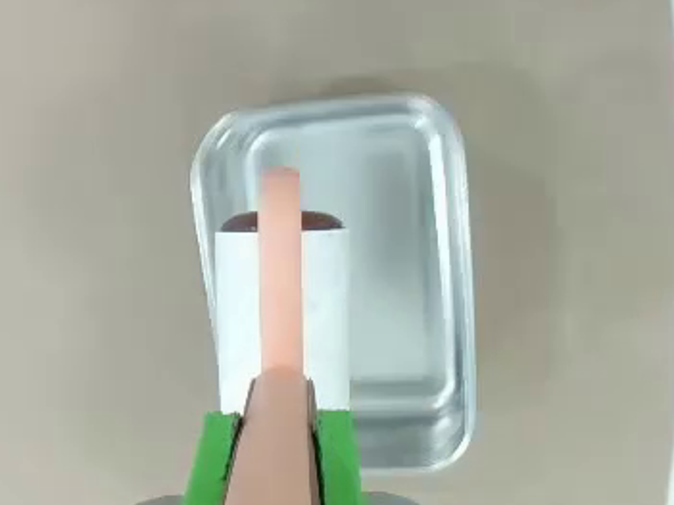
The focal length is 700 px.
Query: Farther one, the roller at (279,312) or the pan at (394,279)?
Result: the pan
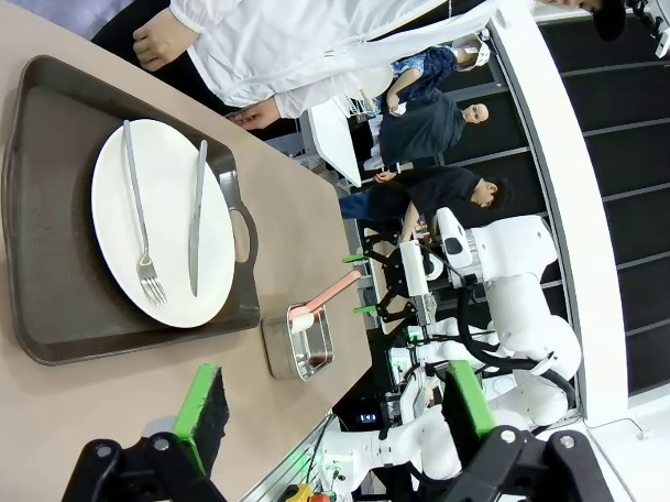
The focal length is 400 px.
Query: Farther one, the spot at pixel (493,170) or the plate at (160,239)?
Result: the spot at pixel (493,170)
